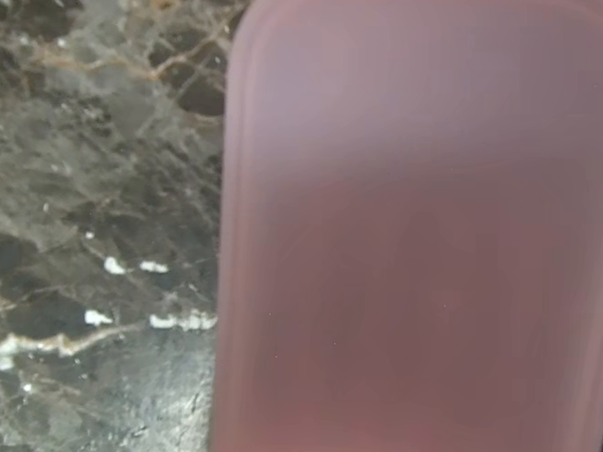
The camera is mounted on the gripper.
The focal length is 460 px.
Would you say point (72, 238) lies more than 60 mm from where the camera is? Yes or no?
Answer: yes
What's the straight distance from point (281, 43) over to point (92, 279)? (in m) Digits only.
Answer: 0.066
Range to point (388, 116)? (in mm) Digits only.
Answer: 94
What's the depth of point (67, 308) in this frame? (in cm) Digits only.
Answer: 11.7
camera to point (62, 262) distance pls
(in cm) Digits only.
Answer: 11.6
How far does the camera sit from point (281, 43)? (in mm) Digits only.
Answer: 98
